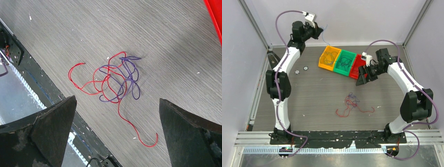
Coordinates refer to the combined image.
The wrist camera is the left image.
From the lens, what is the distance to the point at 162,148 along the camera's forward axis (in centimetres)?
30.1

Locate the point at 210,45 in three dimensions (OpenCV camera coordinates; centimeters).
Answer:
(14.7, -5.6, 21.1)

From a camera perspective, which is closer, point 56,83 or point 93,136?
point 93,136

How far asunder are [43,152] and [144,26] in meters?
0.240

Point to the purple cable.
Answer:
[129,74]

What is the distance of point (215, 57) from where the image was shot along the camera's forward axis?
21.2 centimetres

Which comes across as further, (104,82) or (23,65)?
(23,65)

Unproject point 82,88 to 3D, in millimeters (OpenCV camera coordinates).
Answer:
(-74, 12, 391)

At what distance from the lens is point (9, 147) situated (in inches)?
2.48

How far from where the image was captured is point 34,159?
3.21 inches

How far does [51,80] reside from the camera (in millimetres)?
454

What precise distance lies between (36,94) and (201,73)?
486 mm

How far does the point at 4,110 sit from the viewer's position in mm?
708

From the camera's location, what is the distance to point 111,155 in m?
0.393

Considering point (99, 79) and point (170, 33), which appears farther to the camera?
point (99, 79)

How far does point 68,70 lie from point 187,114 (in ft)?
1.137

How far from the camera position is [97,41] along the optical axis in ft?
1.061

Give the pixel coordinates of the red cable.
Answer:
[91,81]

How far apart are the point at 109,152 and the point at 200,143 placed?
36.0 centimetres
